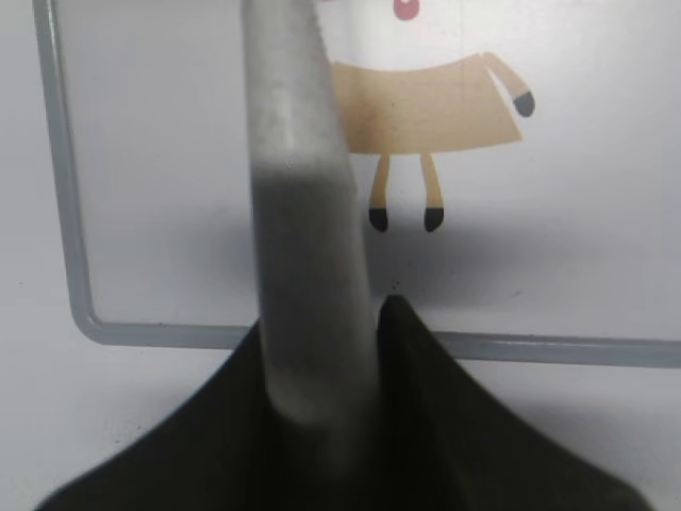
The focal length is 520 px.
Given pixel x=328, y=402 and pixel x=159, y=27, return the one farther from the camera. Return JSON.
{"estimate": "pixel x=159, y=27"}
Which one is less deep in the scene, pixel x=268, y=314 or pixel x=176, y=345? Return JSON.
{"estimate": "pixel x=268, y=314"}
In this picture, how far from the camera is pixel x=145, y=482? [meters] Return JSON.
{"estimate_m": 0.060}
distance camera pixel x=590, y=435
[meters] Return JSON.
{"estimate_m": 0.158}
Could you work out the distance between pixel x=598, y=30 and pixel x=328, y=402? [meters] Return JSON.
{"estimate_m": 0.111}
